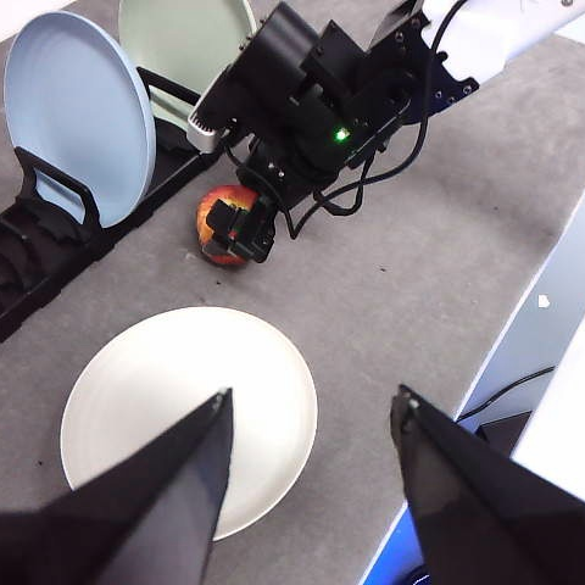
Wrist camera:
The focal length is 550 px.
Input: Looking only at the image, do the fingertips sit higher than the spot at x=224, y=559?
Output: Yes.
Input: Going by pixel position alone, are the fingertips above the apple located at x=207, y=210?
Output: No.
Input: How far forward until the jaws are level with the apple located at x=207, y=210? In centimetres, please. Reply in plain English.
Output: The approach depth from the fingertips to the apple located at x=207, y=210 is about 41.3 centimetres.
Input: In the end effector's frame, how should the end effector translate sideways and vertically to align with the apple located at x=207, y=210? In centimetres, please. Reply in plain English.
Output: Aligning the claw with the apple located at x=207, y=210 in the end effector's frame takes 10.1 centimetres to the left and 3.8 centimetres down.
